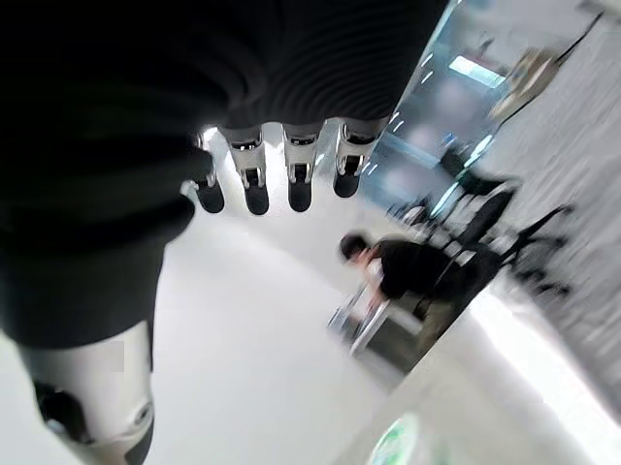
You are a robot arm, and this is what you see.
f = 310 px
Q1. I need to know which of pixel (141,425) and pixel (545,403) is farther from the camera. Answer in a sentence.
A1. The farther one is pixel (545,403).

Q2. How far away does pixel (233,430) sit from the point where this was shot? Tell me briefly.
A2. Somewhere near 40.9 inches.

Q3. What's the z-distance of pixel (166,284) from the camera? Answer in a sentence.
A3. I'd estimate 55.1 inches.

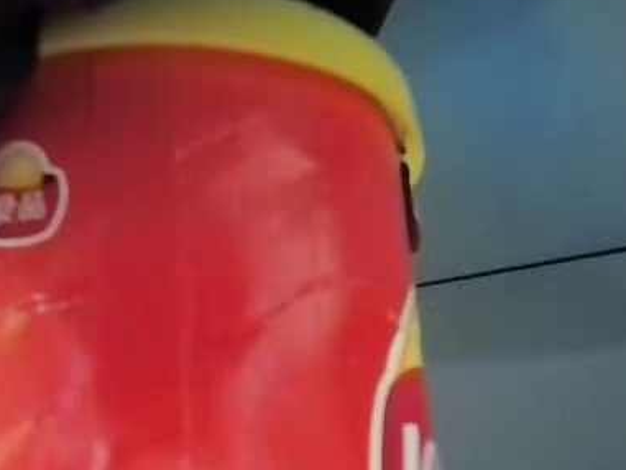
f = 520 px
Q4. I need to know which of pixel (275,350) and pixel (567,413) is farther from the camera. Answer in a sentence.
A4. The farther one is pixel (567,413).

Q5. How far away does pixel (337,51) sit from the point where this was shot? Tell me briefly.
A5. Somewhere near 3.0 inches.

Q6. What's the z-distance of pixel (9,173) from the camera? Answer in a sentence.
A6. I'd estimate 2.5 inches.

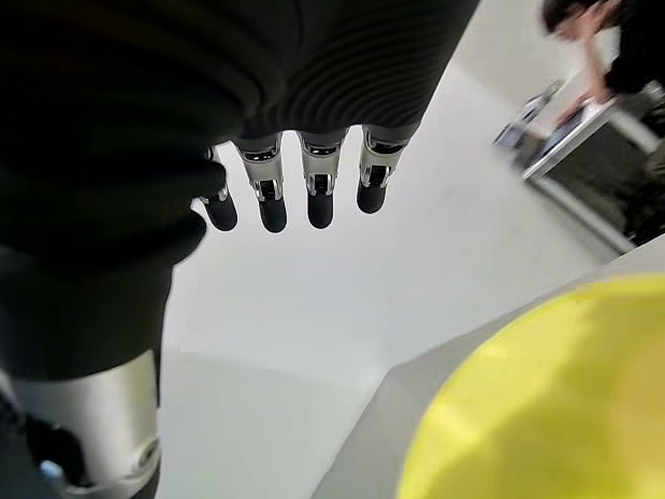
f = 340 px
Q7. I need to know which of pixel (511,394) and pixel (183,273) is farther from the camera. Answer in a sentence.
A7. The farther one is pixel (183,273).

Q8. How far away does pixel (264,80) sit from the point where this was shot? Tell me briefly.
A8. Somewhere near 2.5 inches.

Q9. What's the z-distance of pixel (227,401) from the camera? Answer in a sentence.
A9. I'd estimate 25.9 inches.

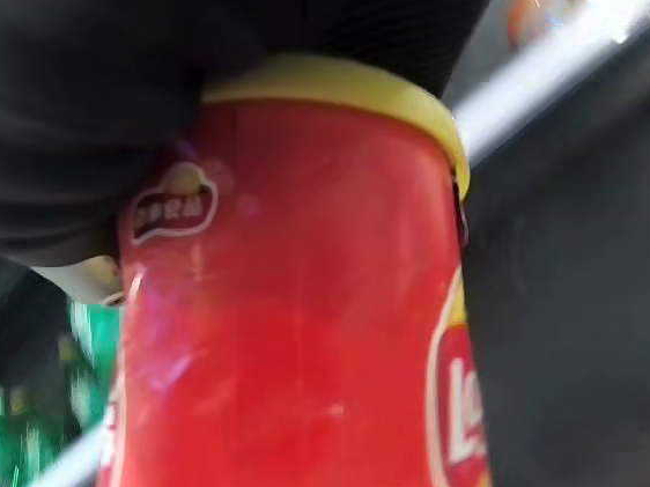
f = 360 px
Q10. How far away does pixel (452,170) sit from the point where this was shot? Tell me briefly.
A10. Somewhere near 3.3 inches.

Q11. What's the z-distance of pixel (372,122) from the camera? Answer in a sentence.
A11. I'd estimate 2.7 inches.

